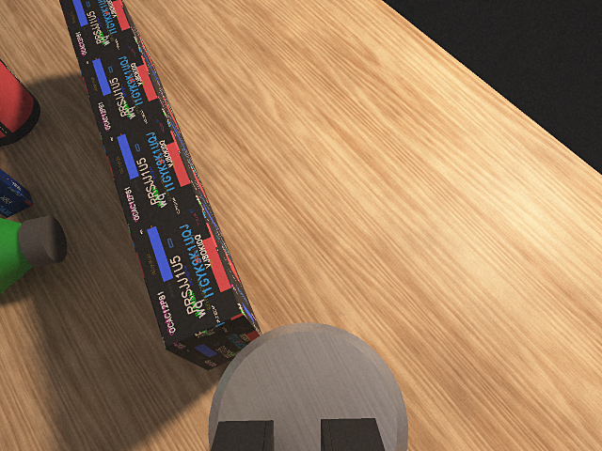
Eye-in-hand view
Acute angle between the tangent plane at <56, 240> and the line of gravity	0°
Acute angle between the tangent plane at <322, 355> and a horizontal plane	0°
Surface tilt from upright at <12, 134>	0°
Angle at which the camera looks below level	65°
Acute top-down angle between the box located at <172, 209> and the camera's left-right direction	66°
